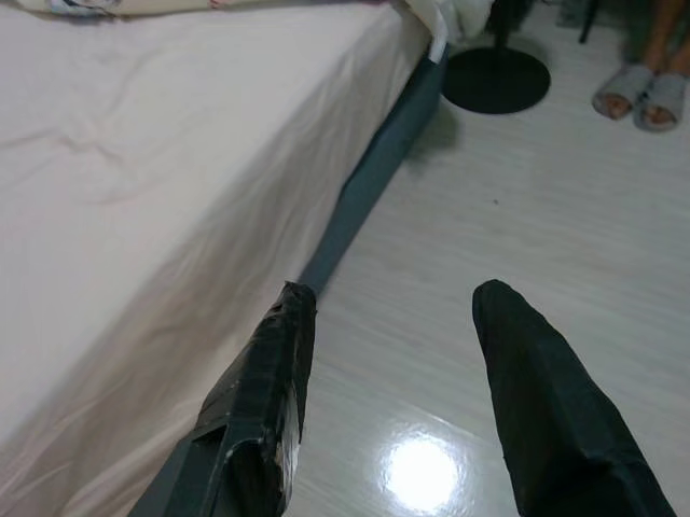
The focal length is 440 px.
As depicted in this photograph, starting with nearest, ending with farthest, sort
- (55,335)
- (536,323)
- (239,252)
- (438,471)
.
(536,323)
(55,335)
(239,252)
(438,471)

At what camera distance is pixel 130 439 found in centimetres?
55.4

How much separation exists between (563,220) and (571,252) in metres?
0.09

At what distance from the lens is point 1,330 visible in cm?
49.3

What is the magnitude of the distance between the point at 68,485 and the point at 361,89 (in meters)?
0.70

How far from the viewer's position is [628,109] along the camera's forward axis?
1.22m

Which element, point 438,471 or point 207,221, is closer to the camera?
point 207,221

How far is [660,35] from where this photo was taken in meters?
1.19

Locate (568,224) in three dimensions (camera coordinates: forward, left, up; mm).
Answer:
(1022, -509, 80)

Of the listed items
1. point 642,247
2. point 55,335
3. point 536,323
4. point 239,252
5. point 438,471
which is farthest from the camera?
point 642,247

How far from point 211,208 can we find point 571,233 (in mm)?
812

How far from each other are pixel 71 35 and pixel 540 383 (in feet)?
3.41

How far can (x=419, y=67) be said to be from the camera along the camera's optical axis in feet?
3.41

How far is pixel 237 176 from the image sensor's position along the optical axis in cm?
60.4

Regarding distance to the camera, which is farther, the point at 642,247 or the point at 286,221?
the point at 642,247

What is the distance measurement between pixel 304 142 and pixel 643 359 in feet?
2.45

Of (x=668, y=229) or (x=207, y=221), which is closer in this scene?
(x=207, y=221)

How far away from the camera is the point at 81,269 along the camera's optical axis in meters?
0.53

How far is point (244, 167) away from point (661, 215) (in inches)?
37.36

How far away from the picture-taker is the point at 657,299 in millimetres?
896

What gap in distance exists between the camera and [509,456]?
8.0 centimetres

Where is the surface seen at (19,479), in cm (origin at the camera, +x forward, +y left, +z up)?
(44.3, 33.2, -22.2)

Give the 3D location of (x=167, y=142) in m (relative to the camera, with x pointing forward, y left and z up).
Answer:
(0.648, 0.269, 0.172)
